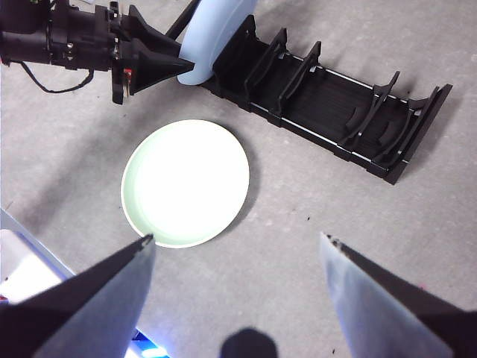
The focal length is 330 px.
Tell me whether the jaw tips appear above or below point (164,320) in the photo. above
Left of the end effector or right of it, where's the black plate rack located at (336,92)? right
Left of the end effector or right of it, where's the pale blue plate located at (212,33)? left
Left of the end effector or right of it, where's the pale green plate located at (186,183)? left
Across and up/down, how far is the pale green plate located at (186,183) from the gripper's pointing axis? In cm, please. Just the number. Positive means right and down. (-8.9, 12.5)
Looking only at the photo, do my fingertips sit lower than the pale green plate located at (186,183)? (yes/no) yes
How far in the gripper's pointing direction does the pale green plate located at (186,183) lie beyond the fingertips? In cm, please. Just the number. 36.8
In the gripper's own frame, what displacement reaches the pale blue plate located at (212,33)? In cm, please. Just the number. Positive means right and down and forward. (-4.1, -8.8, 35.4)
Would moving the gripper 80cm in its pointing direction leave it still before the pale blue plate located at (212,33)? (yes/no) no
